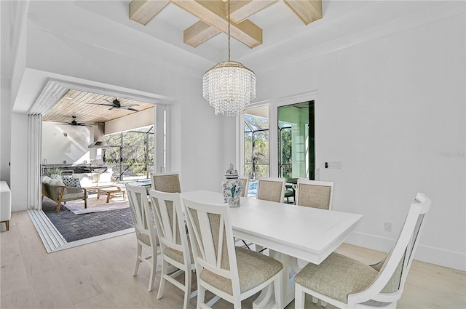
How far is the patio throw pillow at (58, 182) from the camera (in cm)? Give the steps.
Edge pixels: (49, 182), (64, 184)
Real span ≈ 32.0 cm
Apparent span = √((64 - 49)² + (184 - 182)²) = 15 px
Focal length ≈ 230 px
Distance from the camera = focal length × real span / apparent span = 230 × 32.0 / 15 = 490.7 cm
